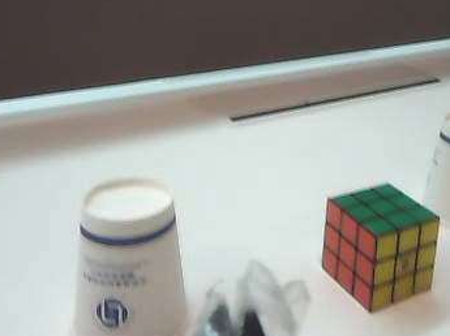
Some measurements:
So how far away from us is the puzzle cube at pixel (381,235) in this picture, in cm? Estimated at 37.9 cm.
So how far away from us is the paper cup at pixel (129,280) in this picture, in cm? Estimated at 33.2 cm.
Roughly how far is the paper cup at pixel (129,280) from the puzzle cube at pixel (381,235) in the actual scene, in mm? Around 156 mm.
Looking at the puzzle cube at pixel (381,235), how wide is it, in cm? 7.8 cm
